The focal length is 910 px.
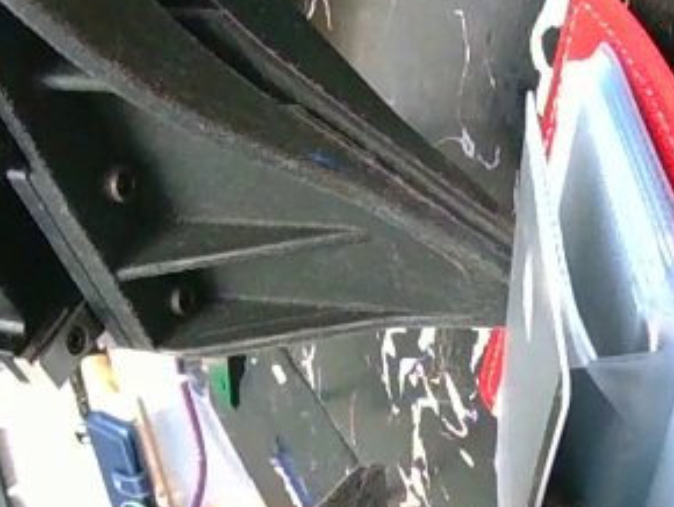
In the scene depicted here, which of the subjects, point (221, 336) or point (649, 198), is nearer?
point (649, 198)

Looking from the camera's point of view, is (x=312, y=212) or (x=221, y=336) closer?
(x=312, y=212)

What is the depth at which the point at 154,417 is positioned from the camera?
774mm

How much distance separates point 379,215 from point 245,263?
0.122ft

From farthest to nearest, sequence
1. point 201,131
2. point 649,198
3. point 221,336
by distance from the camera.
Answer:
point 221,336
point 201,131
point 649,198

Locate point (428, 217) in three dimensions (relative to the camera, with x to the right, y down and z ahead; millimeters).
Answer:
(16, -6, 161)

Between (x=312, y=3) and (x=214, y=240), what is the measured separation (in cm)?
11.2

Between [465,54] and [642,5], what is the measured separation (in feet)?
0.185

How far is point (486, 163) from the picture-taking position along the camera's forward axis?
0.198 m

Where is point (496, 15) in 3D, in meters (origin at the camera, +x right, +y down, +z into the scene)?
(0.032, -0.047, 0.183)

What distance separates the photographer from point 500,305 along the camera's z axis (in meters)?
0.167

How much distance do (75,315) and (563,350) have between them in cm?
11.0

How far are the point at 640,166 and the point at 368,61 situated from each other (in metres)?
0.124

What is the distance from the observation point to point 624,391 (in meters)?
0.111

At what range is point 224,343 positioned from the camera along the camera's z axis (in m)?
0.189

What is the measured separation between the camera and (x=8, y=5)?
14.1 centimetres

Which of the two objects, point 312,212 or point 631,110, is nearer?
point 631,110

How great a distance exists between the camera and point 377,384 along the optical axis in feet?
0.948

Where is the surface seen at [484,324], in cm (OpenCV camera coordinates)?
(2.9, 1.4, 17.4)

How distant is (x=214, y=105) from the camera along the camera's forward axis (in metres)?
0.153

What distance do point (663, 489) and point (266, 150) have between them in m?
0.083

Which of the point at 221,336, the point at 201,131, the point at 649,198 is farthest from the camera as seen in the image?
the point at 221,336

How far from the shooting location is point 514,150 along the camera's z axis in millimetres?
187
